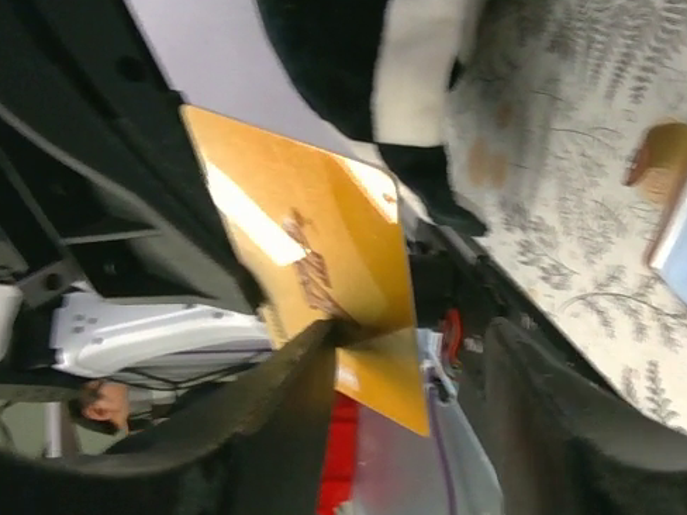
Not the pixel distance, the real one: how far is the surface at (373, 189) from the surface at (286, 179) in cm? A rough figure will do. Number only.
2
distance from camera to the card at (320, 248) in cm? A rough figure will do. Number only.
13
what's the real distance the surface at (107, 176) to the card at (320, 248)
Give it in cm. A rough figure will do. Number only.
7
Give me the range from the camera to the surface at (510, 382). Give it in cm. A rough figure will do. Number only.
10
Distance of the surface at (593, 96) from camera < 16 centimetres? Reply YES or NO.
NO
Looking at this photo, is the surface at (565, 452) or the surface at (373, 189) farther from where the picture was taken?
surface at (373, 189)
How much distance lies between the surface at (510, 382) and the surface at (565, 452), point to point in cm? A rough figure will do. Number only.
3
